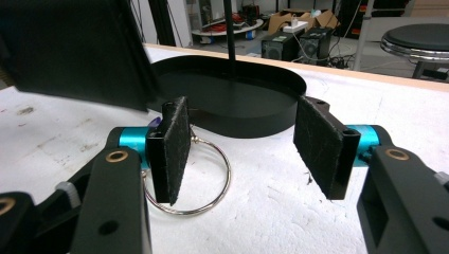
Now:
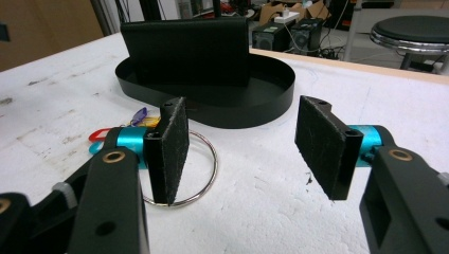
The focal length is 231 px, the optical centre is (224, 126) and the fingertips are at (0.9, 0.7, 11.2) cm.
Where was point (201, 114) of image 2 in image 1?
[213, 124]
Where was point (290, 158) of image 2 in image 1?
[302, 167]
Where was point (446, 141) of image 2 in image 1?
out of view
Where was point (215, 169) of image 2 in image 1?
[228, 178]
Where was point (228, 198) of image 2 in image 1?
[241, 207]
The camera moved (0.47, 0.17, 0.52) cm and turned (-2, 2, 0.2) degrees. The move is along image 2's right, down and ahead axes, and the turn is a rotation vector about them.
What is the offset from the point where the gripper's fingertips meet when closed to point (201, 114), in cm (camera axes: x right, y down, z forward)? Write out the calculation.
In image 1: (213, 124)
Lens distortion: small
With the camera's turn undone = (213, 124) rotated by (2, -2, -0.2) degrees = (205, 116)
Disparity in x = 205 - 201 = 4 px, too small to triangulate
Depth by eye ≈ 27.4 cm
Right of the camera = (x - centre x) · depth / focal length = (201 - 224) · 27.4 / 231 = -2.7 cm
Down from the camera = (y - centre y) · depth / focal length = (114 - 126) · 27.4 / 231 = -1.4 cm
From the fingertips = (right, down, depth) - fingertips = (-2.7, -1.4, 27.4) - (0.9, 0.7, 11.2) = (-3.6, -2.1, 16.2) cm
Between the fingers? no
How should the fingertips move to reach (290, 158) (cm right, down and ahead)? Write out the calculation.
In image 1: (302, 167)
Lens distortion: small
With the camera's turn undone = (302, 167) rotated by (2, -2, -0.2) degrees = (293, 158)
Disparity in x = 293 - 290 = 3 px, too small to triangulate
Depth by eye ≈ 22.5 cm
Right of the camera = (x - centre x) · depth / focal length = (290 - 224) · 22.5 / 231 = 6.4 cm
Down from the camera = (y - centre y) · depth / focal length = (158 - 126) · 22.5 / 231 = 3.1 cm
From the fingertips = (right, down, depth) - fingertips = (6.4, 3.1, 22.5) - (0.9, 0.7, 11.2) = (5.5, 2.4, 11.3) cm
Between the fingers? no
